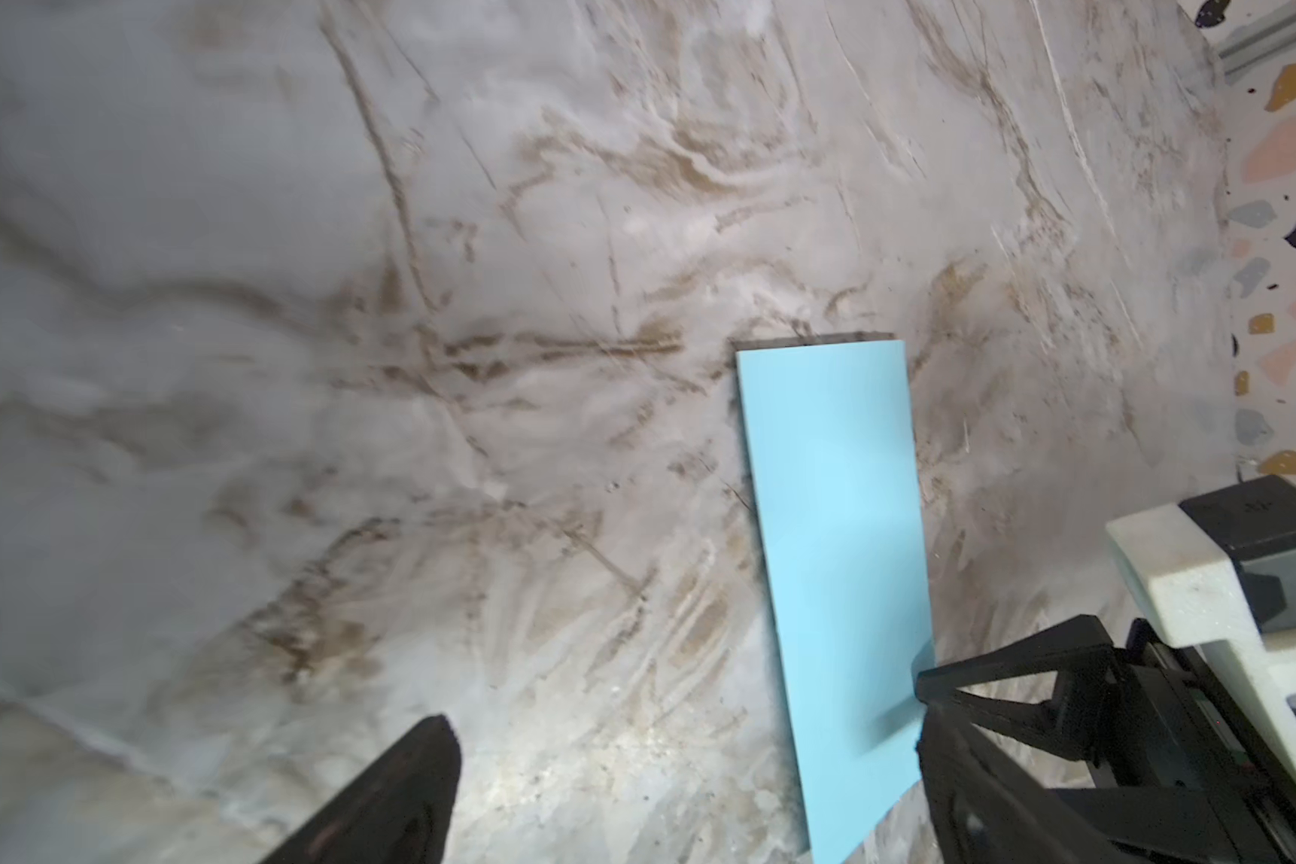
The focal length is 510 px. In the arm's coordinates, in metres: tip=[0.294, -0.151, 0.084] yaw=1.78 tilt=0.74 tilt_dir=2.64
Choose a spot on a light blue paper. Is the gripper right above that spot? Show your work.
Light blue paper: at (823, 397)
Spot straight below the gripper: (560, 648)
Error right in the picture ~ 0.113 m
Error up in the picture ~ 0.083 m
Picture right, in the arm's axes = (cos(yaw), sin(yaw)) = (cos(1.78), sin(1.78)) = (-0.208, 0.978)
Picture up, in the arm's axes = (-sin(yaw), cos(yaw)) = (-0.978, -0.208)
Move = error right * picture right + error up * picture up = 0.113 * (-0.208, 0.978) + 0.083 * (-0.978, -0.208) = (-0.105, 0.093) m
Target = tip + move = (0.294, -0.151) + (-0.105, 0.093) = (0.189, -0.058) m
Distance to move = sqrt((-0.105)**2 + 0.093**2) = 0.140 m
Lined up (within 0.02 m)? 0.140 >= 0.02, so no
